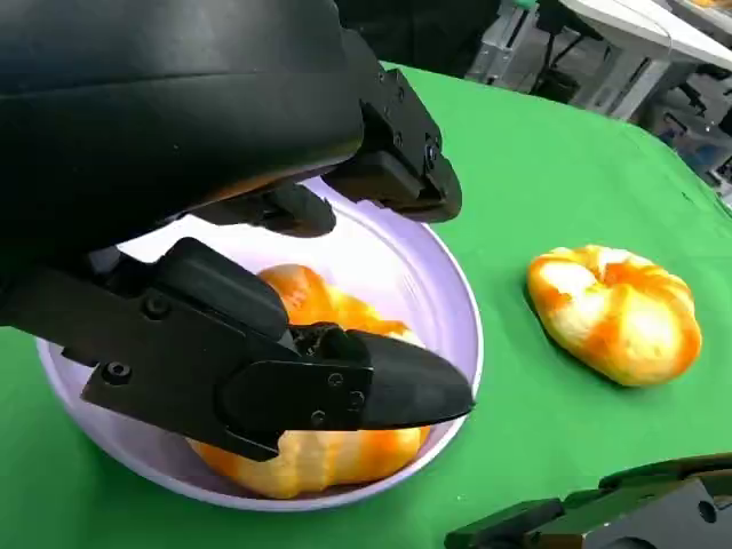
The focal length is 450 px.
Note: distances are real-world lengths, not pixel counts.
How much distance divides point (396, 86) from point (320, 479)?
12.8 cm

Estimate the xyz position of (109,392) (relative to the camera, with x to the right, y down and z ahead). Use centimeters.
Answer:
(-4.9, 2.2, 8.3)

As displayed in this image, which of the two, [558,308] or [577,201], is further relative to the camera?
[577,201]

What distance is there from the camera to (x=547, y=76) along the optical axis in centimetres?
254.7

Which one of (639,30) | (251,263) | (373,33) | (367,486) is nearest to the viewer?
(367,486)

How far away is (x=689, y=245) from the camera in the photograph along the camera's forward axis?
1.375ft

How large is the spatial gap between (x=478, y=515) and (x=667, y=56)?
1.17 meters

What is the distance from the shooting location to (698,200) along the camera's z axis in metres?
0.50

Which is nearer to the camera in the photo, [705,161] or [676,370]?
[676,370]

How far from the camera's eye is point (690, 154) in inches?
103.59

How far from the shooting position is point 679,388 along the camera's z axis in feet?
0.93

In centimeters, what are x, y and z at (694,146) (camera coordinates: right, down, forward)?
(187.9, -75.7, 259.4)

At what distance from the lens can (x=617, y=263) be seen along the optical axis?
30.2cm

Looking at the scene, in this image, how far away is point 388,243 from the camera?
277mm

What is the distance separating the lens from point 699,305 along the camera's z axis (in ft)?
1.16

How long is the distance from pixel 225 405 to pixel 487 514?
5.94 inches

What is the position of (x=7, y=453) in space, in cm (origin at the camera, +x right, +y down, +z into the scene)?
(-12.9, 6.3, 15.8)

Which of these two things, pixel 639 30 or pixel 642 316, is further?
pixel 639 30

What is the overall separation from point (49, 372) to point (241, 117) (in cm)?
13.9

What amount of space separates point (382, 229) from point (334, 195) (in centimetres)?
3.7

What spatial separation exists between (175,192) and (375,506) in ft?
0.54

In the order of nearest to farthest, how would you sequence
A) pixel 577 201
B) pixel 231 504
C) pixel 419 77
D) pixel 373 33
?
pixel 231 504 → pixel 577 201 → pixel 419 77 → pixel 373 33

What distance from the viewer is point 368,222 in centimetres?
28.1
